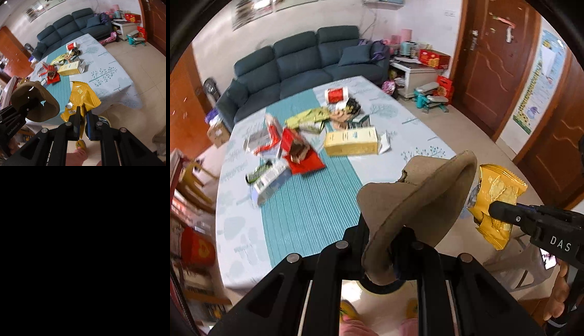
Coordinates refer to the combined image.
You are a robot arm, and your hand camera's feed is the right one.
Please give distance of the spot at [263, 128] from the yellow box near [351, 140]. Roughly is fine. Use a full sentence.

Going straight from the spot at [263, 128] to the yellow box near [351, 140] covers 329 mm.

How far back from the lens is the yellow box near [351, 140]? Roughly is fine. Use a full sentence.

The yellow box near [351, 140] is at a depth of 327 mm.

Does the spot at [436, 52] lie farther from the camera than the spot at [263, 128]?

Yes

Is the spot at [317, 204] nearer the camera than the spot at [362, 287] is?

Yes

